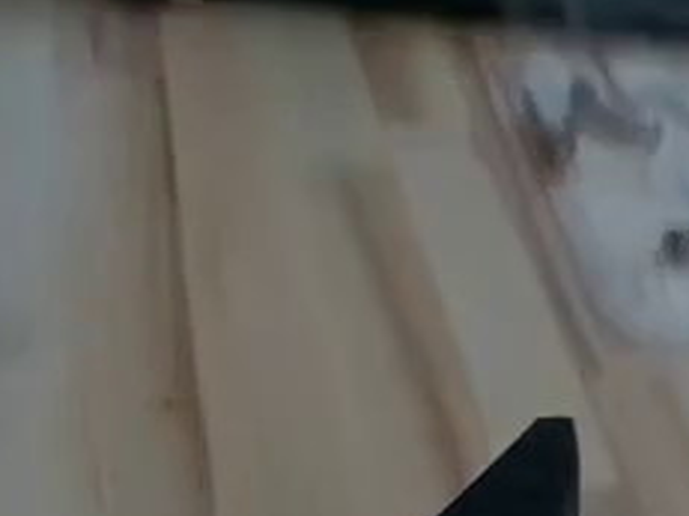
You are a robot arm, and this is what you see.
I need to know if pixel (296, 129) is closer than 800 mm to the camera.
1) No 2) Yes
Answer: 2) Yes
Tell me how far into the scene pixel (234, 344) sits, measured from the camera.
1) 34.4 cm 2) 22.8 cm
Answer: 1) 34.4 cm
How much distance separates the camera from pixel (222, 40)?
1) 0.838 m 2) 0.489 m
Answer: 2) 0.489 m
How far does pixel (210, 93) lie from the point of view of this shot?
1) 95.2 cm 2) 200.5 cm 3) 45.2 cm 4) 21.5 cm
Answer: 3) 45.2 cm
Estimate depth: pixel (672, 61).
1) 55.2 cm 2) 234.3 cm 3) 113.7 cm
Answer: 1) 55.2 cm
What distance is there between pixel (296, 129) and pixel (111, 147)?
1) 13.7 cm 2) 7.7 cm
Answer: 2) 7.7 cm
